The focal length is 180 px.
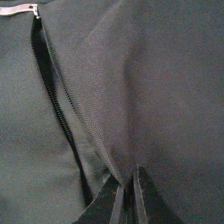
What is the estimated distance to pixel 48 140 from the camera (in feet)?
0.478

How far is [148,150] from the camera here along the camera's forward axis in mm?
129

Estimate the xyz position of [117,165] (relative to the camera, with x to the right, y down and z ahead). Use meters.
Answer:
(0.002, 0.026, 0.089)

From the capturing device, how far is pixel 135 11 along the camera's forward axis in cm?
15.0

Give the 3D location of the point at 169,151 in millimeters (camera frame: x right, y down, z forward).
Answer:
(45, 31, 138)

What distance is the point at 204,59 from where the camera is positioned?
6.20 inches

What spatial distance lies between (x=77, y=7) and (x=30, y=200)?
0.497 ft

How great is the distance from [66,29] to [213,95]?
0.129 metres

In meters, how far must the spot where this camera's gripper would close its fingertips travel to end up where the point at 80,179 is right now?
0.062

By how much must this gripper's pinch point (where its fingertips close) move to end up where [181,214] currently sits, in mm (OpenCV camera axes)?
(39, 37, 27)

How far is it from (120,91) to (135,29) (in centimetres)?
6.0

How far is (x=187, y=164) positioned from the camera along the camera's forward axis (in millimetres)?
141

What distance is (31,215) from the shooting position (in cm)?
14.3

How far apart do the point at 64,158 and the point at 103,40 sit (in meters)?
0.094

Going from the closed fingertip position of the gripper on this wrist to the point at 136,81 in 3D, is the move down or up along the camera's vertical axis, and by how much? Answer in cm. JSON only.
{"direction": "up", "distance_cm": 5.7}

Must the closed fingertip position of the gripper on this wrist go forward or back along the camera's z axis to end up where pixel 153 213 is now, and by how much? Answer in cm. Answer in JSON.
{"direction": "back", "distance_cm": 4.3}

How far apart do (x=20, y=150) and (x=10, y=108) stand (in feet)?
0.111

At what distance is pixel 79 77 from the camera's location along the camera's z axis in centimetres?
11.5

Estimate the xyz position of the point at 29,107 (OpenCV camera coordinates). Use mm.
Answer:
(-62, -3, 144)

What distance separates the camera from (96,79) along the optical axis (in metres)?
0.116

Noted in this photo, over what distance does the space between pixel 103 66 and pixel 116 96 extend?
0.022 meters

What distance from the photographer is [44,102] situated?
0.144m
